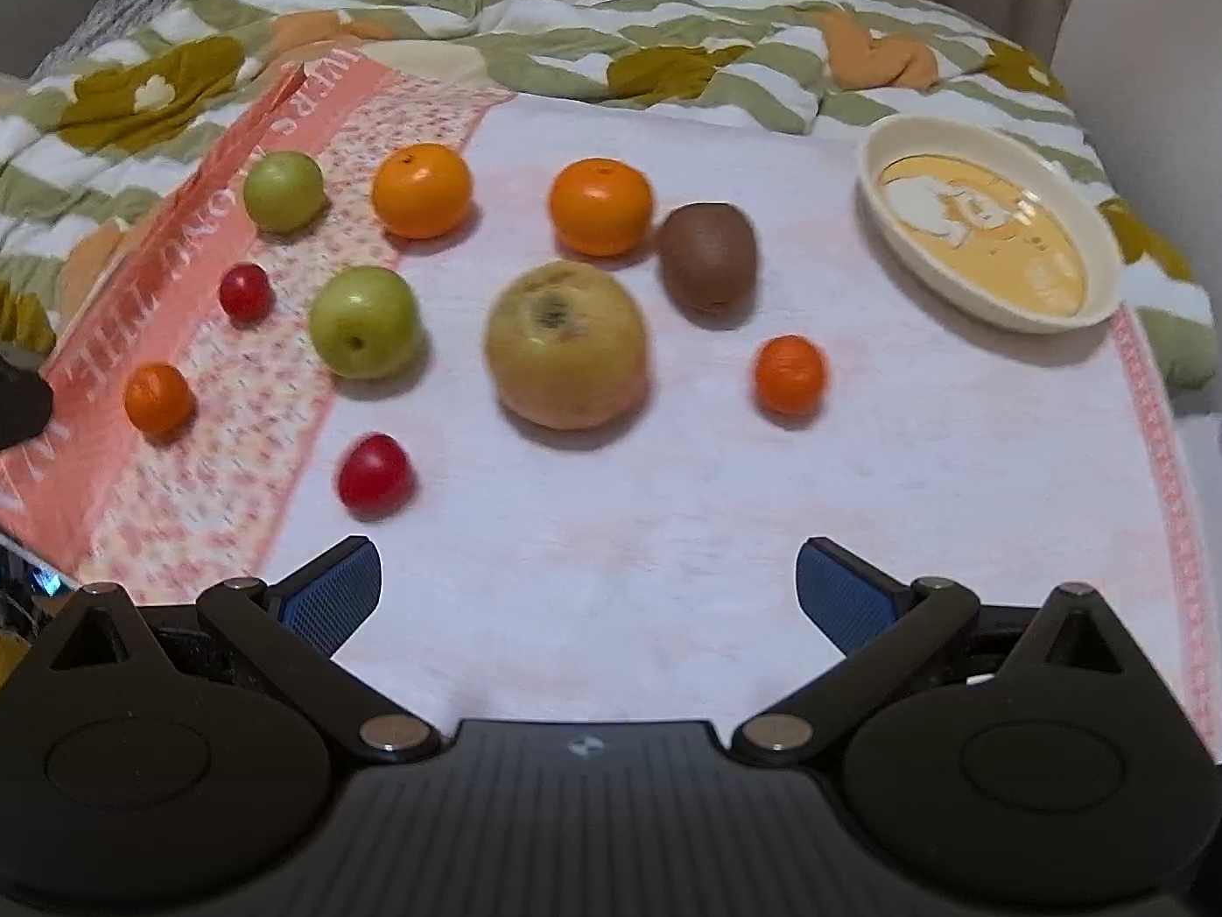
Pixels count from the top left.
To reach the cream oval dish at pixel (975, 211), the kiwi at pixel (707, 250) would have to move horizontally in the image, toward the right.
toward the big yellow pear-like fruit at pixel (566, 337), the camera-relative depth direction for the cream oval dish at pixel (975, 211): closer
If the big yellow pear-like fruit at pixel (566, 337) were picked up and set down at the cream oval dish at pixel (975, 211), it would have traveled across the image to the right.
